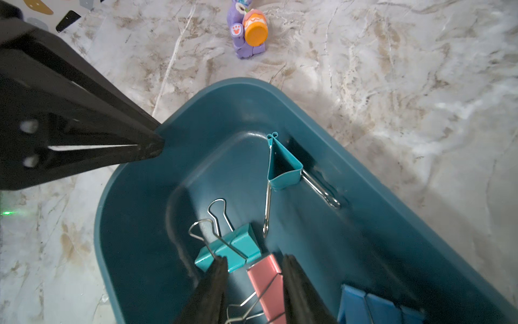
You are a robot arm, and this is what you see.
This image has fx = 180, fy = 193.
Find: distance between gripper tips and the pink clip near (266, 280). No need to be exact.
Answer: 2in.
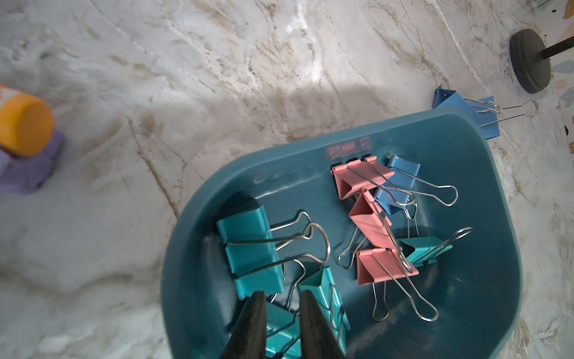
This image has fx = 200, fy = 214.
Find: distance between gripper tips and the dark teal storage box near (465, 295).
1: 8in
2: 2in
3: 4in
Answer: 1
